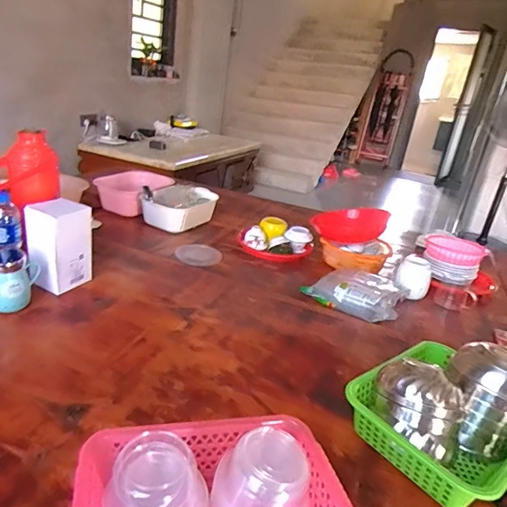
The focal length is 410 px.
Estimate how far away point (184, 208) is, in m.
1.48
